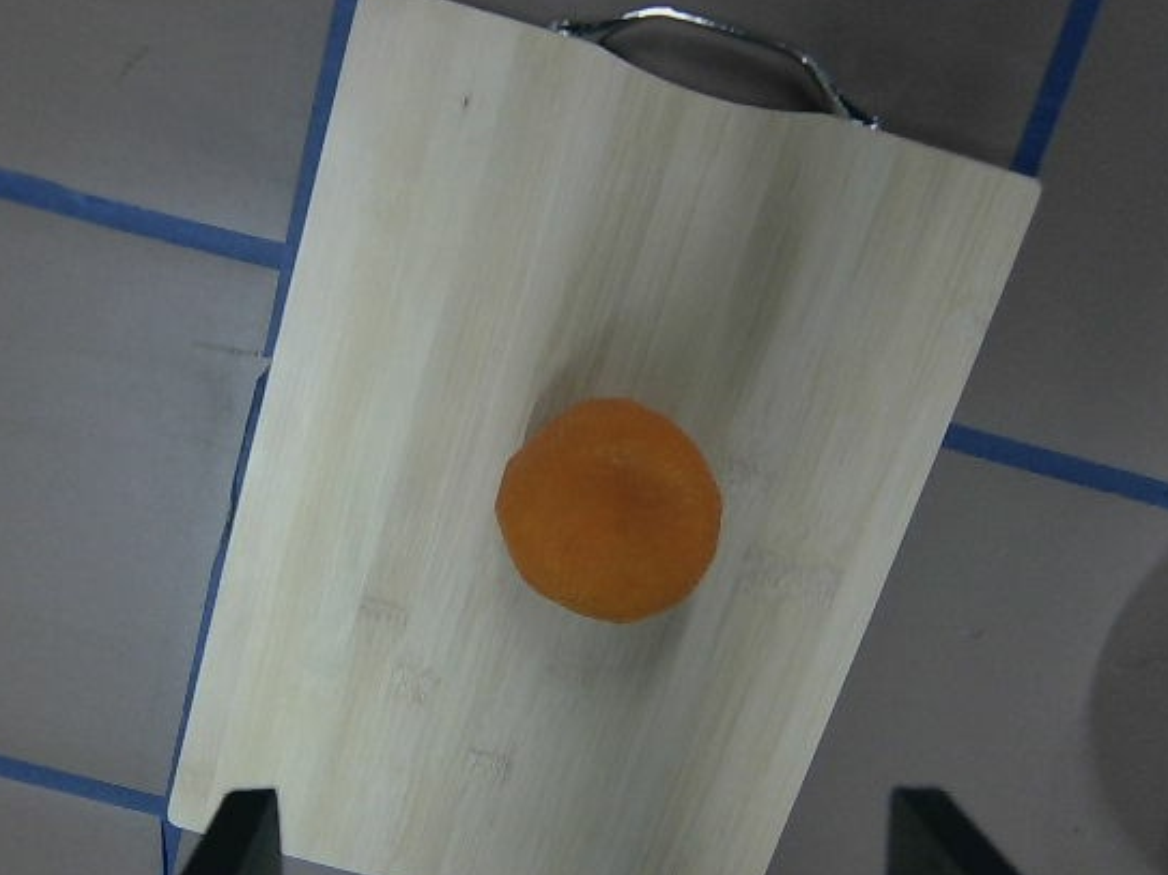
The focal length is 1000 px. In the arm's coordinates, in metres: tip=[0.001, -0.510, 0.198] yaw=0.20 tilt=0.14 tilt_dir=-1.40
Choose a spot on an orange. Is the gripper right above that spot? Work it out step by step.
Orange: pixel (609, 497)
Spot straight below the gripper: (543, 527)
Offset right in the picture: about 0.019 m
Offset up in the picture: about 0.009 m
Picture right, in the arm's axes = (cos(yaw), sin(yaw)) = (cos(0.20), sin(0.20)) = (0.980, 0.199)
Picture up, in the arm's axes = (-sin(yaw), cos(yaw)) = (-0.199, 0.980)
Move = offset right * picture right + offset up * picture up = 0.019 * (0.980, 0.199) + 0.009 * (-0.199, 0.980) = (0.017, 0.013) m
Goal = tip + move = (0.001, -0.510) + (0.017, 0.013) = (0.018, -0.497) m
Distance to move = sqrt(0.017^2 + 0.013^2) = 0.021 m
Lined up (within 0.02 m)? 0.021 >= 0.02, so no
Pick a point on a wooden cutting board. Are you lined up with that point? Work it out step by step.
Wooden cutting board: pixel (547, 228)
Spot straight below the gripper: (543, 527)
Offset right in the picture: about 0.004 m
Offset up in the picture: about 0.087 m
Picture right, in the arm's axes = (cos(yaw), sin(yaw)) = (cos(0.20), sin(0.20)) = (0.980, 0.199)
Picture up, in the arm's axes = (-sin(yaw), cos(yaw)) = (-0.199, 0.980)
Move = offset right * picture right + offset up * picture up = 0.004 * (0.980, 0.199) + 0.087 * (-0.199, 0.980) = (-0.013, 0.086) m
Goal = tip + move = (0.001, -0.510) + (-0.013, 0.086) = (-0.012, -0.424) m
Distance to move = sqrt((-0.013)^2 + 0.086^2) = 0.087 m
Lined up (within 0.02 m)? 0.087 >= 0.02, so no
